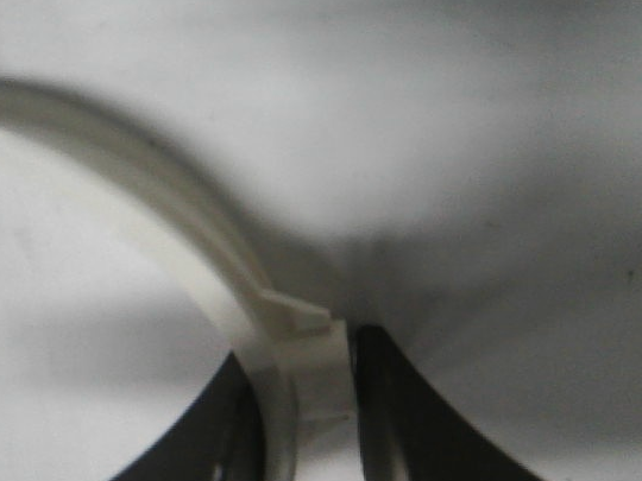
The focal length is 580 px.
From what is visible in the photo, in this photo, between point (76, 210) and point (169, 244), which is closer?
point (169, 244)

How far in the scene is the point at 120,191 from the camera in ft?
0.289

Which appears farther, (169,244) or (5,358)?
(5,358)

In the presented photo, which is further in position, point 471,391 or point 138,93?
point 471,391

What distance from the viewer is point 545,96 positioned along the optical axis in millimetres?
106

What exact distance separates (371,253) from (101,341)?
0.061 meters

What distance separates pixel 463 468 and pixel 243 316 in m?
0.041

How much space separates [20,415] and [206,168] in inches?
2.94

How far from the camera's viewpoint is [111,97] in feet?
0.341

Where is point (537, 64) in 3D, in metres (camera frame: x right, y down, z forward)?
(0.038, -0.031, 0.103)

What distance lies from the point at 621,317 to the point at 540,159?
1.59 inches

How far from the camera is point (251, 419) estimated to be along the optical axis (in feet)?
0.286

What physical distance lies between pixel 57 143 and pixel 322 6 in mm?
49

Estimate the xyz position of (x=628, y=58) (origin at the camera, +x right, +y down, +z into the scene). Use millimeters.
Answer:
(53, -32, 103)

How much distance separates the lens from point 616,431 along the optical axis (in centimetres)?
13.7

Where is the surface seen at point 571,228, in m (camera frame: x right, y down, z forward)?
(0.049, -0.002, 0.116)

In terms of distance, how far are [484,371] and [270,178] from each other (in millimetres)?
63

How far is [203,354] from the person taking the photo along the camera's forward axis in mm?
128

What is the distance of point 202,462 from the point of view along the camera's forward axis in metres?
0.072

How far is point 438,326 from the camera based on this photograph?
0.410 feet

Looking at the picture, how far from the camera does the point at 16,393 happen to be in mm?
131
